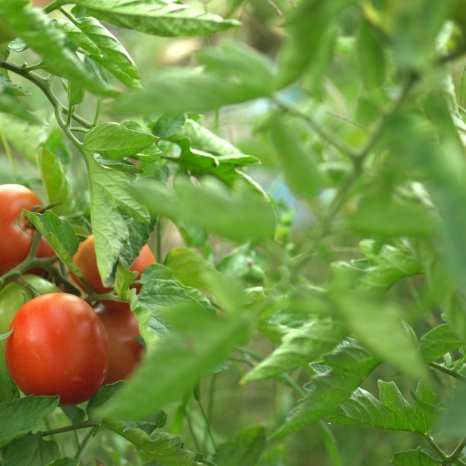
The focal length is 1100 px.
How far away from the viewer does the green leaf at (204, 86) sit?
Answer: 51.4 cm.
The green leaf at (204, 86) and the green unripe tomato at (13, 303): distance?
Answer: 31.5 cm.
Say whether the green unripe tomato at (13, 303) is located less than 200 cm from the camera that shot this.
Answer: Yes.
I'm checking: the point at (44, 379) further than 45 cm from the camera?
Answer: Yes.
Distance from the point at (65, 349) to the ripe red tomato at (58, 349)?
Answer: 0.5 cm.
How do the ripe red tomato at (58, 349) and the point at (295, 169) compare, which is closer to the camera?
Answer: The point at (295, 169).
